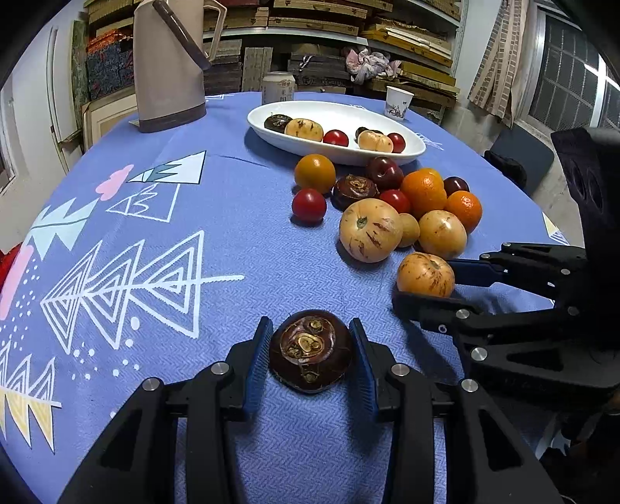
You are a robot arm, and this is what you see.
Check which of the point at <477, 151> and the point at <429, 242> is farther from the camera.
the point at <477, 151>
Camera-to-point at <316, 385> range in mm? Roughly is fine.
approx. 97 mm
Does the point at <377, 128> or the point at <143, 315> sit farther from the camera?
the point at <377, 128>
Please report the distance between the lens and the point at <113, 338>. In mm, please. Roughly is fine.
approx. 105 mm
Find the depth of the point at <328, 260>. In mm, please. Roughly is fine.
approx. 166 mm
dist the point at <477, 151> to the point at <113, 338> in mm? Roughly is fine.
approx. 1979 mm
